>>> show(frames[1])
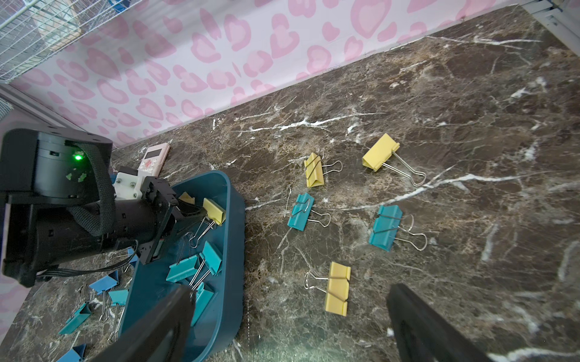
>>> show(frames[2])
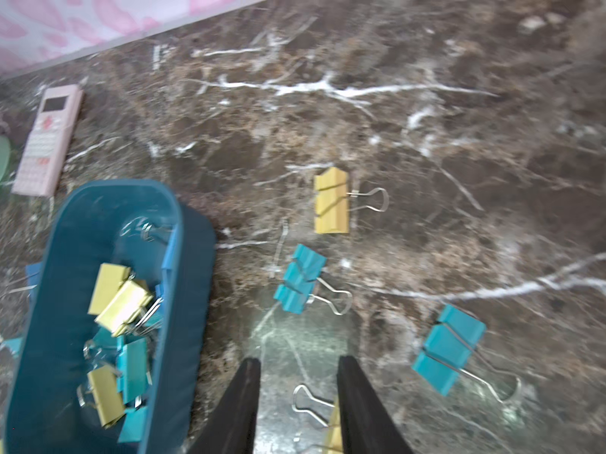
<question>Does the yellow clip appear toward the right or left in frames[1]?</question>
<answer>right</answer>
